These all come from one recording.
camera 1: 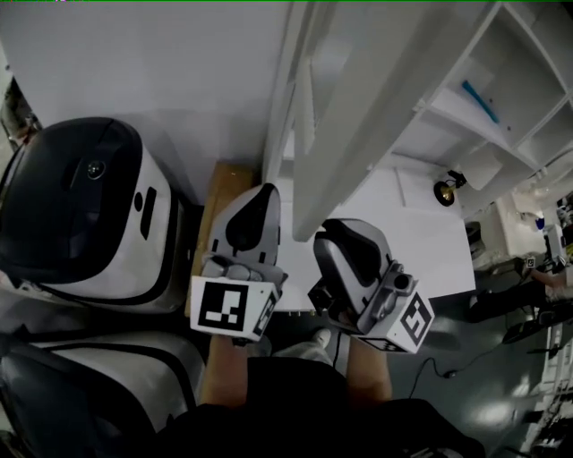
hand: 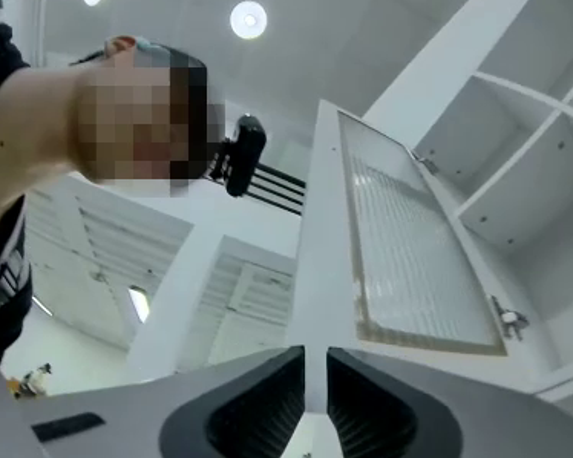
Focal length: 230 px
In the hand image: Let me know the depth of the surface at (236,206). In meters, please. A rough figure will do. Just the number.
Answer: 1.9
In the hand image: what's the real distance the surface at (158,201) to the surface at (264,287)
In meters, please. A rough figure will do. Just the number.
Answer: 1.3
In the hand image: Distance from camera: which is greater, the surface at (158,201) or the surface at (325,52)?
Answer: surface at (325,52)
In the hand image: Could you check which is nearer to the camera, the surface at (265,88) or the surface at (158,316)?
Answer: surface at (158,316)
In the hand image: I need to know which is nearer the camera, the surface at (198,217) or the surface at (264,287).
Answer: surface at (198,217)
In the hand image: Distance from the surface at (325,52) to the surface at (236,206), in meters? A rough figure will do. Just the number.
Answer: 3.1
